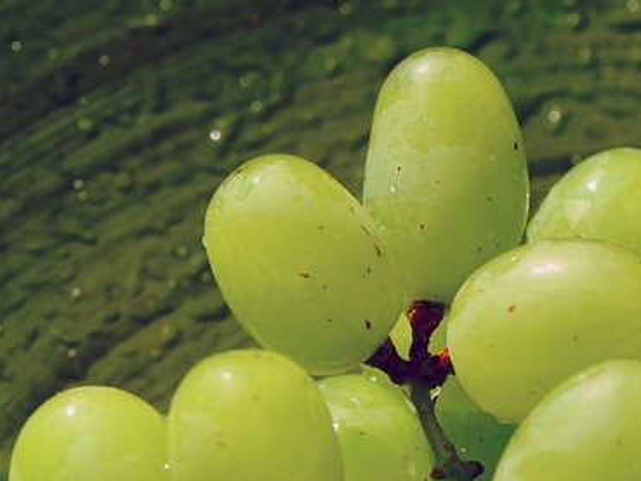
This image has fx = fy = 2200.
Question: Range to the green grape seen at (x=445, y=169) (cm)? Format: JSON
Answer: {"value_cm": 21.7}

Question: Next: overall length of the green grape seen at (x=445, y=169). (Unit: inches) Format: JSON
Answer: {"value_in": 1.0}

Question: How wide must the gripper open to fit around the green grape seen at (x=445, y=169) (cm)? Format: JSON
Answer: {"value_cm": 1.6}

